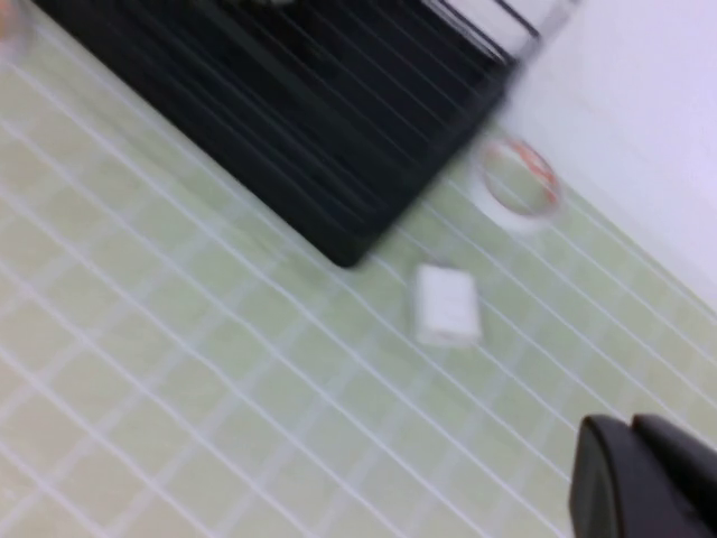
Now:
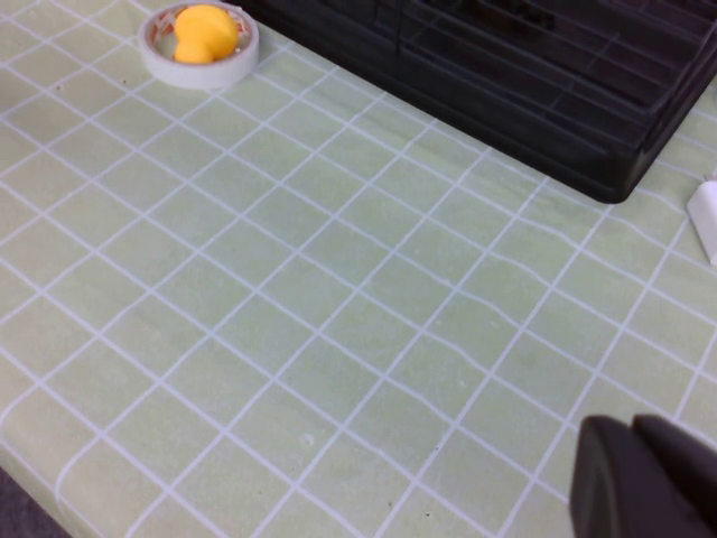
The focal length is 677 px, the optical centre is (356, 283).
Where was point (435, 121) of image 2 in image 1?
[203, 156]
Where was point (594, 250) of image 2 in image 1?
[318, 316]
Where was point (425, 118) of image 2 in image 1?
[194, 151]
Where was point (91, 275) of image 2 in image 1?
out of view
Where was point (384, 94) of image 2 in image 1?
[155, 115]
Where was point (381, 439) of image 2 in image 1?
[74, 499]
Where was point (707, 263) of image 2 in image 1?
[411, 338]
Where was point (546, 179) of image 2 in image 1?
[292, 235]
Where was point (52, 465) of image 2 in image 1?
out of view
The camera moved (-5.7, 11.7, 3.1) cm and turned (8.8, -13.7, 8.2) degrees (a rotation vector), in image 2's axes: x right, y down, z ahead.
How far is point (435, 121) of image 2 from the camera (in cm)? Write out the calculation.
Match in image 1: (203, 156)
Lens distortion: small
Corrected for the turn = (203, 156) rotated by (-8.8, 13.7, -8.2) degrees = (360, 274)
Shift in y = 274 - 121 = 153 px
Pixels from centre = 274 - 283 = -9 px
Depth = (focal length * move down - pixels from centre * move ahead) / shift = (677 * 11.7 - (-9) * 3.1) / 153 = (7920.9 - (-27.9)) / 153 = 7948.8 / 153 = 52.0 cm
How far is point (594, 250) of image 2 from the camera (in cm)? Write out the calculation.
Match in image 1: (318, 316)
Lens distortion: small
Corrected for the turn = (318, 316) rotated by (-8.8, 13.7, -8.2) degrees = (495, 417)
Shift in y = 417 - 250 = 167 px
Pixels from centre = 417 - 283 = 134 px
Depth = (focal length * move down - pixels from centre * move ahead) / shift = (677 * 11.7 - 134 * 3.1) / 167 = (7920.9 - 415.4) / 167 = 7505.5 / 167 = 44.9 cm
